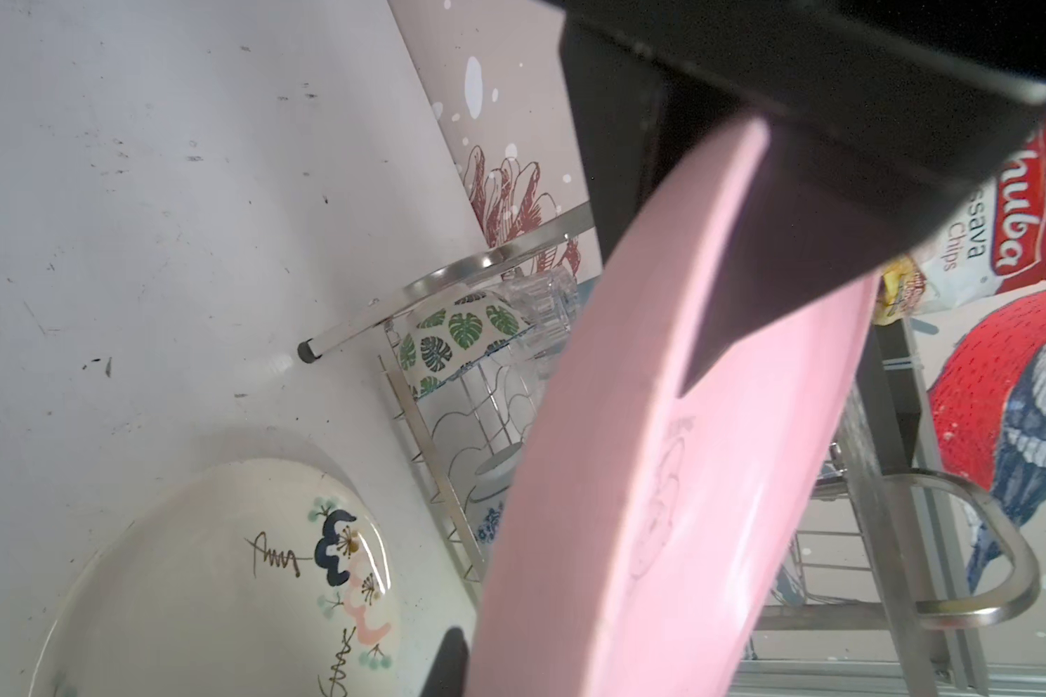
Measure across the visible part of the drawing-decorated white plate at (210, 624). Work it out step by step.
Physical size ≈ 19.7 cm
Edges: (48, 633), (407, 633)
Size in the image = 407 − 48 = 359 px
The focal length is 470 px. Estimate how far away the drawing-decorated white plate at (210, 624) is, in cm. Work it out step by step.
Depth = focal length × physical size / size in the image = 470 × 19.7 / 359 = 25.8 cm
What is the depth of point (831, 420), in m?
0.182
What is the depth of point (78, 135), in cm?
27.3
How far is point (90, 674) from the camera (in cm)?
20.7
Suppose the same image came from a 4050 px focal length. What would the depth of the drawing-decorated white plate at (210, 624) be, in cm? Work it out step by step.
Depth = focal length × physical size / size in the image = 4050 × 19.7 / 359 = 222.2 cm
